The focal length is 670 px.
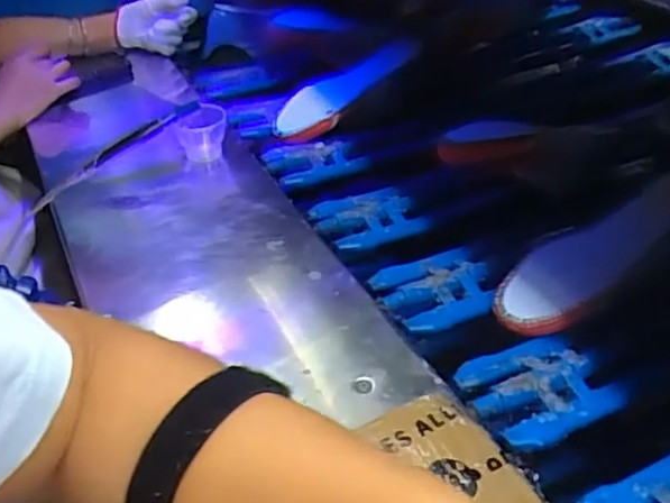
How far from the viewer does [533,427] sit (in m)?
0.544

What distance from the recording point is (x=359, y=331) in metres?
0.577

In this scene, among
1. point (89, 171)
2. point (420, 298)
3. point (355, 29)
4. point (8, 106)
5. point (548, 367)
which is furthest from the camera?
point (355, 29)

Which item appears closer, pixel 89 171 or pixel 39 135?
pixel 89 171

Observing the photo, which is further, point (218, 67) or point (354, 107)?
point (218, 67)

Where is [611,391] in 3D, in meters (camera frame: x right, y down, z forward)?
(0.231, 0.117, 0.579)

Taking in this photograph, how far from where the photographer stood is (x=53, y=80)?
0.853 m

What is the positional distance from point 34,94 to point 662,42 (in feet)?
3.210

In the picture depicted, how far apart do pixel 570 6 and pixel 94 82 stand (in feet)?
2.820

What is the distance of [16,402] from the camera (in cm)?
23.5

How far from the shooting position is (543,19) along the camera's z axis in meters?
1.270

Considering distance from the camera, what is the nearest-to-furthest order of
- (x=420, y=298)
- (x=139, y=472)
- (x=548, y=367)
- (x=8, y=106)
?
(x=139, y=472) < (x=548, y=367) < (x=420, y=298) < (x=8, y=106)

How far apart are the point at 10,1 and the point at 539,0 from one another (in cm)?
97.4

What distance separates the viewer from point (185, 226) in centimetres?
68.6

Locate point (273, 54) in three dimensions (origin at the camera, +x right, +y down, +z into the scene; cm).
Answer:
(-9.7, -30.8, 104.4)

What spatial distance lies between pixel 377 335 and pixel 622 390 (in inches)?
8.47

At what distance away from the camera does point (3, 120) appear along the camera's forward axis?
2.712 ft

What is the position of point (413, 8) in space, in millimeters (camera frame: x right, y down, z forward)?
(137, -425, 1182)

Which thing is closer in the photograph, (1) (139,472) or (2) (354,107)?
(1) (139,472)

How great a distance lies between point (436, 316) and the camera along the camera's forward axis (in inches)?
25.53

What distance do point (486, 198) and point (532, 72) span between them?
0.347 metres

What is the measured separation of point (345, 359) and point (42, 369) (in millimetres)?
342

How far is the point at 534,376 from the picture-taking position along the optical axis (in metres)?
0.571
